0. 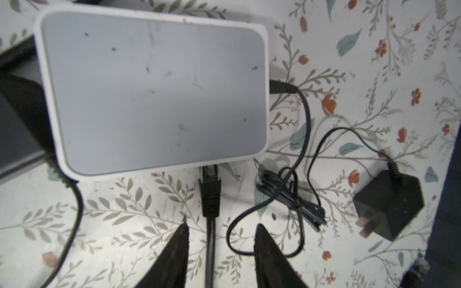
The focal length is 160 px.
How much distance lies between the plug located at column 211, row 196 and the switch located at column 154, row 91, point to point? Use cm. 6.4
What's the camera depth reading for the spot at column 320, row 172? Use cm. 14.3
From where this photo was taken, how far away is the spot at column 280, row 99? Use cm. 12.3
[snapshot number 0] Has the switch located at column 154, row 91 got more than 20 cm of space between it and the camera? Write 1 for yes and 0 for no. 0
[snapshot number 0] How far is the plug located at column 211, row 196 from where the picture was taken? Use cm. 9.9
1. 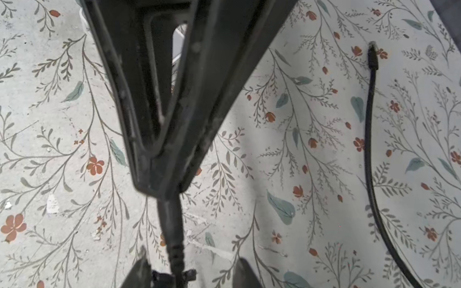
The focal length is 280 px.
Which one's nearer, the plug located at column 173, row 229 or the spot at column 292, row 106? plug located at column 173, row 229
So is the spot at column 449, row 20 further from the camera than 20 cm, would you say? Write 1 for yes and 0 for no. 1
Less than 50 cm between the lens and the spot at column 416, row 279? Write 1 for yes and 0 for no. 1
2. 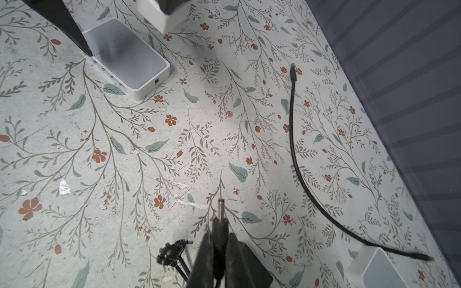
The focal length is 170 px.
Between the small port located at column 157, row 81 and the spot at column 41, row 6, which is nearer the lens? spot at column 41, row 6
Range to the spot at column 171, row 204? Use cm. 21.0
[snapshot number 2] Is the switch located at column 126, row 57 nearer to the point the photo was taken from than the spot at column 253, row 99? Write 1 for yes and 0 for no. 1
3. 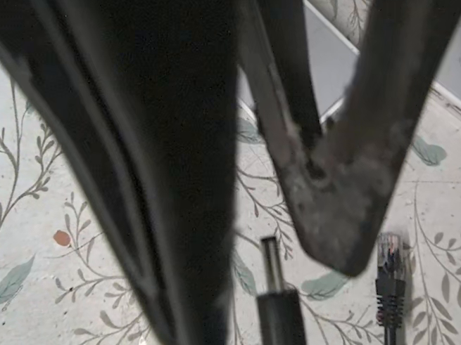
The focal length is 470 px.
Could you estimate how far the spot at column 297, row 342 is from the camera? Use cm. 8.7
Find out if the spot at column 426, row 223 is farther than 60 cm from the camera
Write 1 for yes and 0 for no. 0
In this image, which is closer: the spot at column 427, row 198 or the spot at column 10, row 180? spot at column 427, row 198
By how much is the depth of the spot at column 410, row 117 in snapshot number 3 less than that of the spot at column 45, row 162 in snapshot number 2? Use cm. 11.3
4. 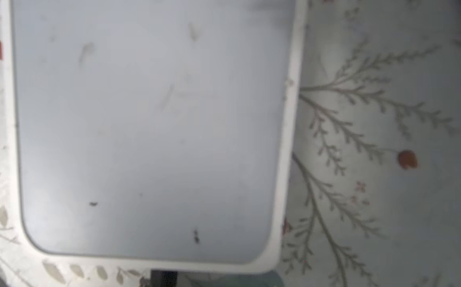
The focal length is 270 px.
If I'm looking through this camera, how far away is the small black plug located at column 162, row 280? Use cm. 7.7
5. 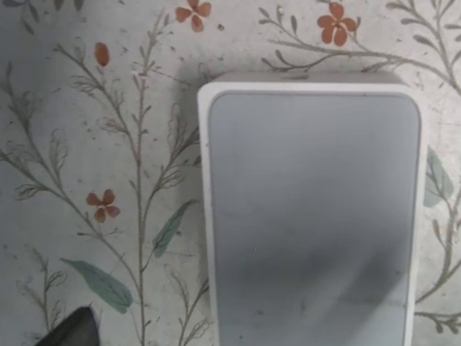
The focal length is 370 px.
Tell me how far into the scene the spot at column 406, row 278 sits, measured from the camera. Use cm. 12.0
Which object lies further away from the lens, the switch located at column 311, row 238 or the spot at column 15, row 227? spot at column 15, row 227
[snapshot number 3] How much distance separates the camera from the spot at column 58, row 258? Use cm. 29.2
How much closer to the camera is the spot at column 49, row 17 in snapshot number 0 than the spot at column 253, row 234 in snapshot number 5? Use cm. 6.3
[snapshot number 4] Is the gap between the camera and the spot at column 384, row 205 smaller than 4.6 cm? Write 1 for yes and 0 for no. 0
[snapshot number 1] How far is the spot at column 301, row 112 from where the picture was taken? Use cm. 32.8
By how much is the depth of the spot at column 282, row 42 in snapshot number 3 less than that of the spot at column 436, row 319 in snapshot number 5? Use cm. 6.0
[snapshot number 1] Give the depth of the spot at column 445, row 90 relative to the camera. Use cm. 41.6
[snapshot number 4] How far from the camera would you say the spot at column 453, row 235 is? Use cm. 11.1
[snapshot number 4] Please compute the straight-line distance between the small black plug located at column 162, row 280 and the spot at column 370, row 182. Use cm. 7.4
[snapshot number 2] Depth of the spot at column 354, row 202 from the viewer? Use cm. 31.9
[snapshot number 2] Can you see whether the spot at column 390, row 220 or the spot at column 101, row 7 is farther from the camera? spot at column 390, row 220
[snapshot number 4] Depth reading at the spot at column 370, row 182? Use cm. 10.2
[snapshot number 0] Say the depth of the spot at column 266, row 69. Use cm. 9.4
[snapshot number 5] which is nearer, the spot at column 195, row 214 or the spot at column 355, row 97 spot at column 355, row 97
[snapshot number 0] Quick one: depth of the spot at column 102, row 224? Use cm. 9.7
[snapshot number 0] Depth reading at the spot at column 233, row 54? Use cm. 8.8
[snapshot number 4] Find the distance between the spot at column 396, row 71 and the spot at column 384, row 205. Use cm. 4.0
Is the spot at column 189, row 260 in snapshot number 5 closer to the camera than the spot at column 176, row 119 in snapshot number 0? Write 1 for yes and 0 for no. 0
